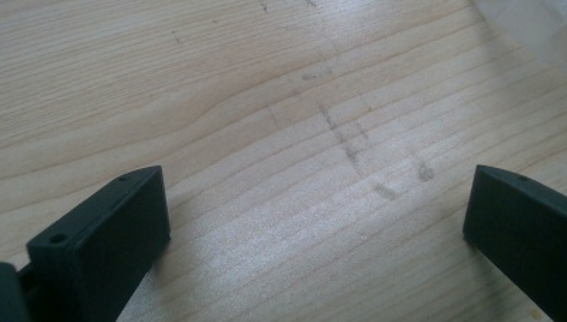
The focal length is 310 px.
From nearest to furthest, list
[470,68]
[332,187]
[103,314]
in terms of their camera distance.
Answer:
[103,314] → [332,187] → [470,68]

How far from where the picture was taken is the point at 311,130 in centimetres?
12.1

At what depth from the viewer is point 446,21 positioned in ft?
0.473

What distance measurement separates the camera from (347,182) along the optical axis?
0.112 metres

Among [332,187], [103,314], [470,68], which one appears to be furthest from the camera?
[470,68]

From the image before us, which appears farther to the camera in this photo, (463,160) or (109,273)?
(463,160)

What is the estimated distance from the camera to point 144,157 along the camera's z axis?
11.6 centimetres

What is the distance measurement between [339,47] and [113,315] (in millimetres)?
127

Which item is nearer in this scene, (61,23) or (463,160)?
(463,160)

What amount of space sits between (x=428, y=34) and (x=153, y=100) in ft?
0.415

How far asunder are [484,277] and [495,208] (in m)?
0.035

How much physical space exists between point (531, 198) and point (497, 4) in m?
0.119

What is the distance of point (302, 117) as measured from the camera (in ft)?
0.403

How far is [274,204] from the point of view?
0.109 metres

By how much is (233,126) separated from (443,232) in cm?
8.6

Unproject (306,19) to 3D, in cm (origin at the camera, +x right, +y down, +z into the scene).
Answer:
(1.1, -6.7, 14.5)

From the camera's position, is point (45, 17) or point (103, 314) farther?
point (45, 17)

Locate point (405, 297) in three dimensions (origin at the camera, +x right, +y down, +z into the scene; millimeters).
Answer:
(39, 43, 97)

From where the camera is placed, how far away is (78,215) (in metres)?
0.062

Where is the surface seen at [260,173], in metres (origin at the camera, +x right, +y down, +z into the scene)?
(-0.009, 0.004, 0.114)

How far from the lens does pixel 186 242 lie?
10.4 centimetres

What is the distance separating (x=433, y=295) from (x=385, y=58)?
0.096 m

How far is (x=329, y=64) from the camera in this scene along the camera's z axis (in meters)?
0.134
